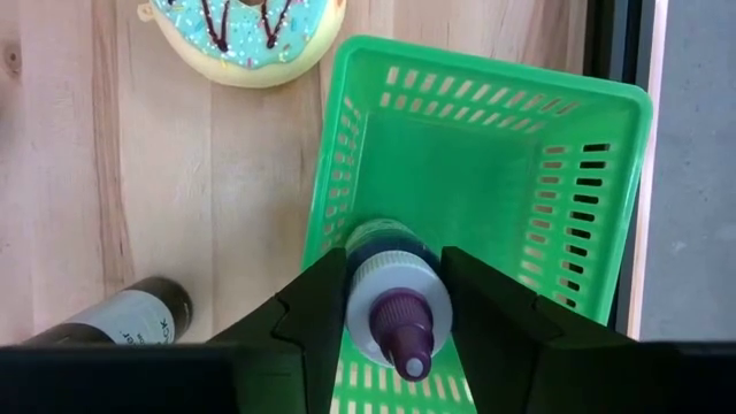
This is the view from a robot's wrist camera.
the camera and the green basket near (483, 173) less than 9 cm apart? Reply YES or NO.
NO.

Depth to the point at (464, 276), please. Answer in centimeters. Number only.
8.7

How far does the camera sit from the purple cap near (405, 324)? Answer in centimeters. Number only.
8.0

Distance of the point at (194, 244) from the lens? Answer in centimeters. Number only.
18.5

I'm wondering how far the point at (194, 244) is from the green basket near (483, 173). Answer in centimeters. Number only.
14.8

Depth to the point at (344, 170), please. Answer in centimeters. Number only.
15.3

